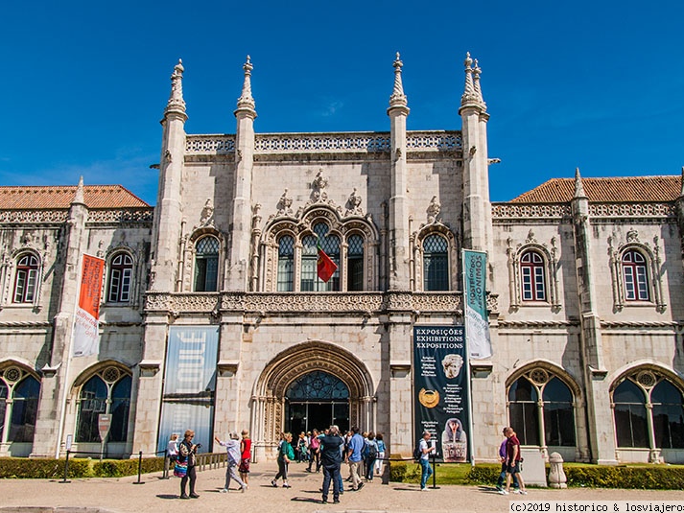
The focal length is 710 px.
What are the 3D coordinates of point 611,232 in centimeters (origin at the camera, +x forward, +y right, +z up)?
(3187, 1201, 107)

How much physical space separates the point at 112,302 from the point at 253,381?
7.92 meters

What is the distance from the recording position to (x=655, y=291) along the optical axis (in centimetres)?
3104

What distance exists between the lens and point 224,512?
608 inches

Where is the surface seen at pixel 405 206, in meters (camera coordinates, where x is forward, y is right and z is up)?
(30.82, 2.74, 2.16)

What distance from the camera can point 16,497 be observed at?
695 inches

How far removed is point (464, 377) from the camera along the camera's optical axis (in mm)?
28313

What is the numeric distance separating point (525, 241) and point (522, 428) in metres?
8.14

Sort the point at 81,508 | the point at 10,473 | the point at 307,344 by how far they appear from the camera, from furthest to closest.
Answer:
the point at 307,344, the point at 10,473, the point at 81,508

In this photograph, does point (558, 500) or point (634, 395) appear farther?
point (634, 395)

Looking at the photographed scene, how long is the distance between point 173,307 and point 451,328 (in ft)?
38.6

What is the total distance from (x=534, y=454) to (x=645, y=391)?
11534 mm

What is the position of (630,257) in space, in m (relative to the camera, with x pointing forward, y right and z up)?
(31.72, 12.80, -0.04)

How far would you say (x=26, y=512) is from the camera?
603 inches

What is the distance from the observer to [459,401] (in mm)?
28074

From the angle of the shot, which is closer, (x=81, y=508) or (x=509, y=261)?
(x=81, y=508)

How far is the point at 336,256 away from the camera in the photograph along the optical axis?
31704 millimetres

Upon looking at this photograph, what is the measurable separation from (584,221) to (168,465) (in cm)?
2011

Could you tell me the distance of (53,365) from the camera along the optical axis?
30.3m

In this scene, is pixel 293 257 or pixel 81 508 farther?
pixel 293 257

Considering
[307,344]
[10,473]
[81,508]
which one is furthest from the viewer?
[307,344]

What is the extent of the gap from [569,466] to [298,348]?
12.0 metres

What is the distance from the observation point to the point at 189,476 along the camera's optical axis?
17808mm
